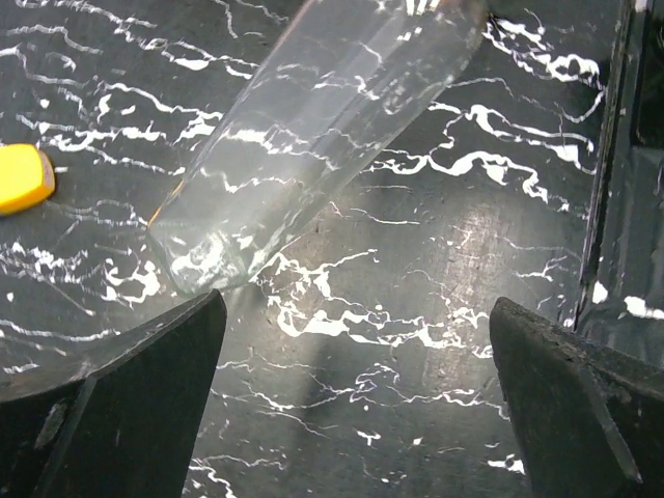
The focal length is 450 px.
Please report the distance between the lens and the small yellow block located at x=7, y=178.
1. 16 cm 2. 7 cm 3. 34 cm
3
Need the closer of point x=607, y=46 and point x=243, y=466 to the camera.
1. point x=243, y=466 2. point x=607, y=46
1
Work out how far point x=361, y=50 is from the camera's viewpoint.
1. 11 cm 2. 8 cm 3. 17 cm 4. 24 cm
3
